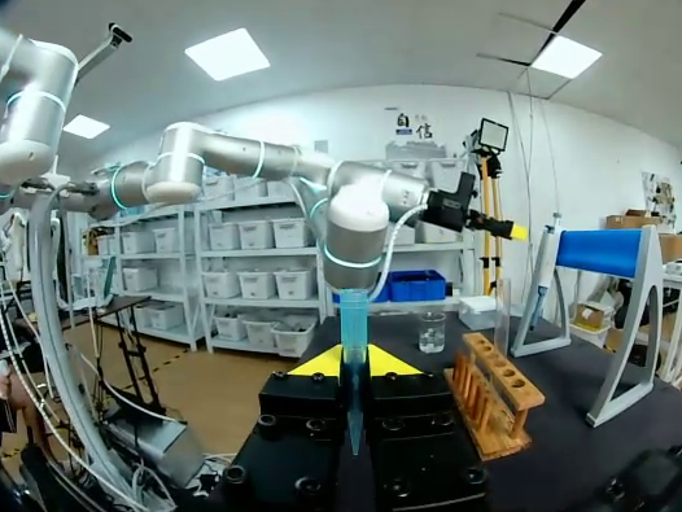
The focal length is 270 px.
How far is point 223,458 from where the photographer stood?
3.137ft

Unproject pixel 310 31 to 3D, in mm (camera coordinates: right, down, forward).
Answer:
(-273, -1759, 1612)

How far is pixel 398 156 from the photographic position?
244.5 cm

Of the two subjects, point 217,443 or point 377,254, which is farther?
point 217,443

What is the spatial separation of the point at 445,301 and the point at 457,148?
1526mm

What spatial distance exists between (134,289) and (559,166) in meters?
4.97

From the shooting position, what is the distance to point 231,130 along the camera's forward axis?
270.8 centimetres

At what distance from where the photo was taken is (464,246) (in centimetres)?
190.5

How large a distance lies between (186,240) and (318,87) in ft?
6.87

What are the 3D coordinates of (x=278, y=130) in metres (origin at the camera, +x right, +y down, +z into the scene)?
(-0.680, -1.320, 2.627)

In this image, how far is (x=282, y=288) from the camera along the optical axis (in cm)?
217.3

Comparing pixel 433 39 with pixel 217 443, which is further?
pixel 433 39

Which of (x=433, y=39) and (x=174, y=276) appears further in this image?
(x=174, y=276)

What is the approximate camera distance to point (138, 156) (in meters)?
2.94

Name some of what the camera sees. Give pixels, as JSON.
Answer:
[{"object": "small glass beaker", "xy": [429, 331]}]

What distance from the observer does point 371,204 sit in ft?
1.43

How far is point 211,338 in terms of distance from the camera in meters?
2.33

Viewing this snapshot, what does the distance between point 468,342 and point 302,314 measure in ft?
7.09
